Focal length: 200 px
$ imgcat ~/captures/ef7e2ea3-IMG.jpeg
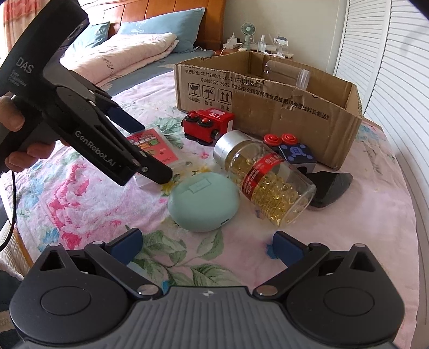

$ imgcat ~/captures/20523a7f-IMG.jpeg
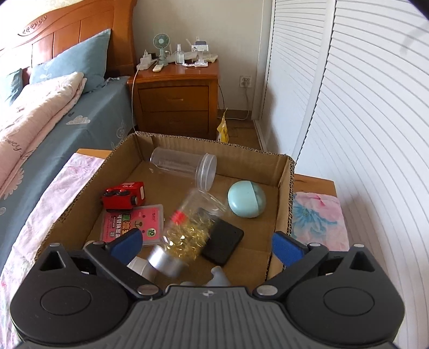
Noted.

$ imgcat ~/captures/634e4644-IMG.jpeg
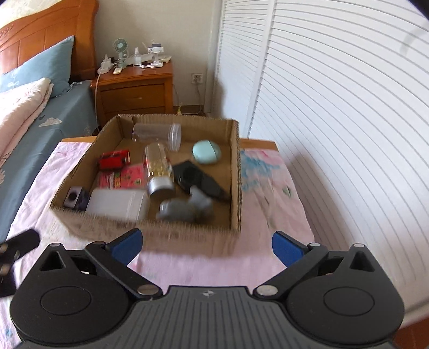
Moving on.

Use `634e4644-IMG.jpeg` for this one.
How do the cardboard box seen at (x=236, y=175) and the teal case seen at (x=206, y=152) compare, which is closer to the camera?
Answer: the cardboard box
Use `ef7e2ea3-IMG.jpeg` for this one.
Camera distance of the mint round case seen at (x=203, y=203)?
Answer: 14.9 centimetres
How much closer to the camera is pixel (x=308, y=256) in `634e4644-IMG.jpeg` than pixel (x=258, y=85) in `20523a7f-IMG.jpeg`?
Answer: 121.8 centimetres
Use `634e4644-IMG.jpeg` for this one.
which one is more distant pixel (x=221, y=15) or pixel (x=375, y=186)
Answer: pixel (x=221, y=15)
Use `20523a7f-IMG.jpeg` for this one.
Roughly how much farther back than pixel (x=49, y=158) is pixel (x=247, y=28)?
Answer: 50.7 centimetres
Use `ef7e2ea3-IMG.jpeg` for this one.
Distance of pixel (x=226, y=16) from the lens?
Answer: 114.4 centimetres
